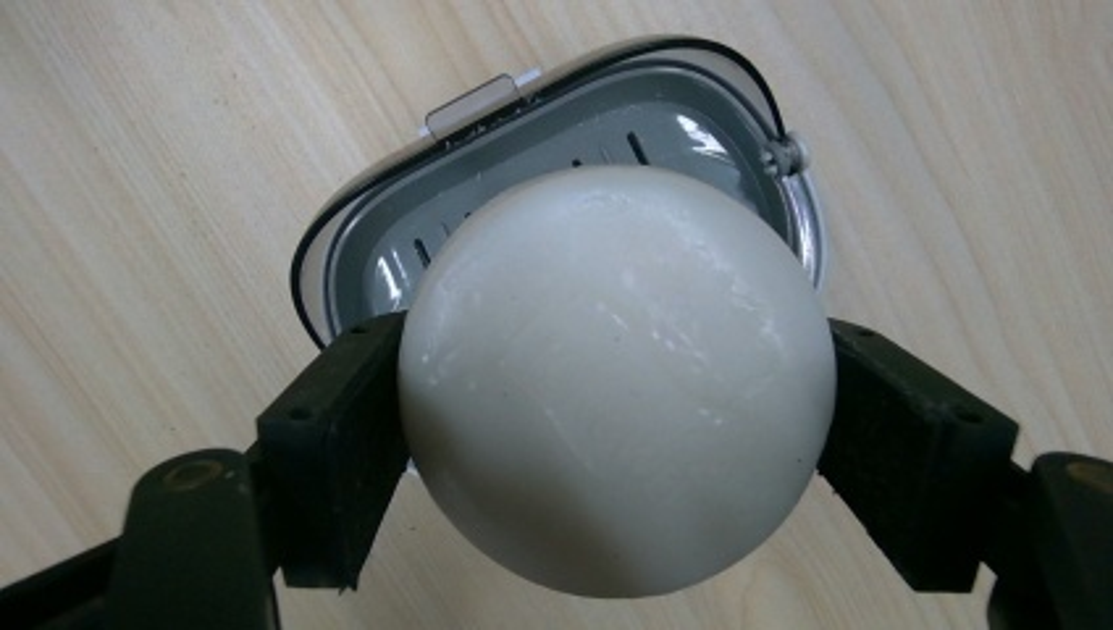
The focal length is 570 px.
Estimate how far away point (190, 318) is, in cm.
19.4
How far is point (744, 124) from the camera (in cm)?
14.6
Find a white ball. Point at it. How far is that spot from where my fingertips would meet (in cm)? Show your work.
Where the fingertips would meet: at (600, 347), depth: about 11.2 cm
White ball: at (615, 368), depth: about 7.4 cm
Forward = object depth - fingertip depth = 7.4 - 11.2 = -3.8 cm
Right of the fingertips: about -0.1 cm
Down from the fingertips: about 0.1 cm
Total distance = sqrt(forward^2 + right^2 + down^2) = sqrt((-3.8)^2 + (-0.1)^2 + 0.1^2) = 3.8 cm
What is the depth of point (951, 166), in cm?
18.5
